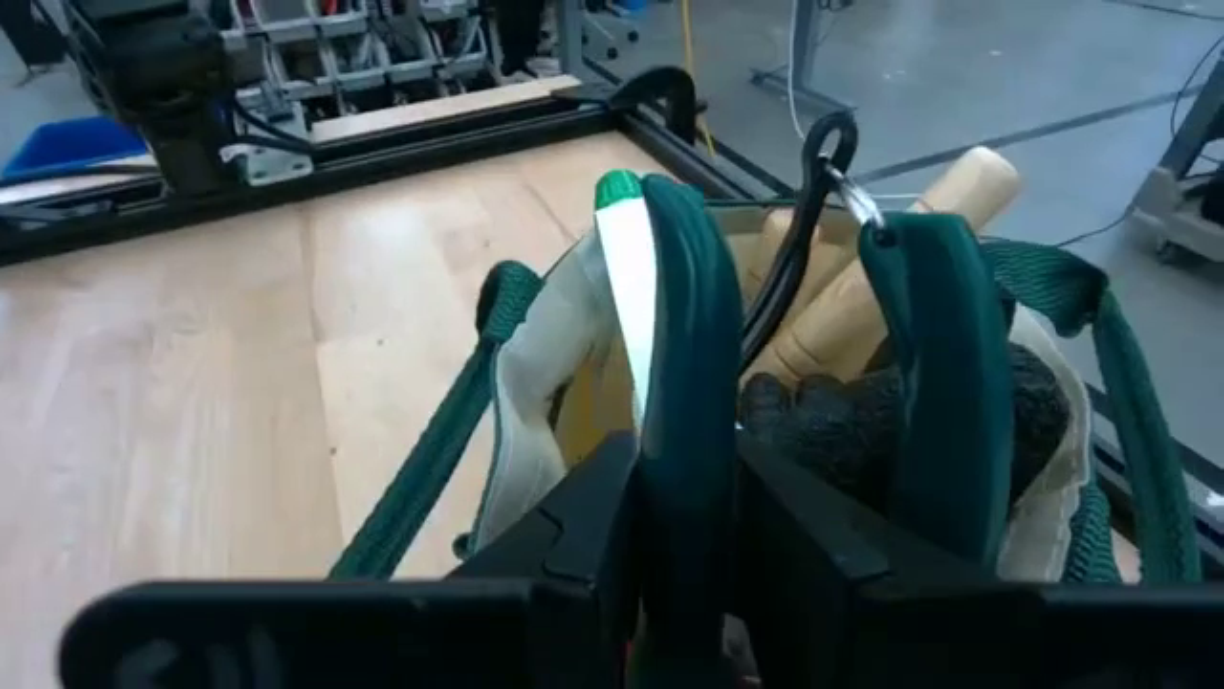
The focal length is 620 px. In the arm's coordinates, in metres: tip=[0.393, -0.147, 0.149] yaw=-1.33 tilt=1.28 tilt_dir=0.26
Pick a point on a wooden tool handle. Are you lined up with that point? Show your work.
Wooden tool handle: pixel (827, 343)
Spot straight below the gripper: (674, 453)
Offset right in the image ≈ 0.045 m
Offset up in the image ≈ 0.058 m
Image right, in the arm's axes = (cos(yaw), sin(yaw)) = (cos(-1.33), sin(-1.33)) = (0.238, -0.971)
Image up, in the arm's axes = (-sin(yaw), cos(yaw)) = (0.971, 0.238)
Move = offset right × image right + offset up × image up = 0.045 × (0.238, -0.971) + 0.058 × (0.971, 0.238) = (0.067, -0.030) m
Target = tip + move = (0.393, -0.147) + (0.067, -0.030) = (0.460, -0.177) m
Length of the move = √(0.067² + (-0.030)²) = 0.073 m
Lined up (within 0.02 m)? 0.073 ≥ 0.02, so no
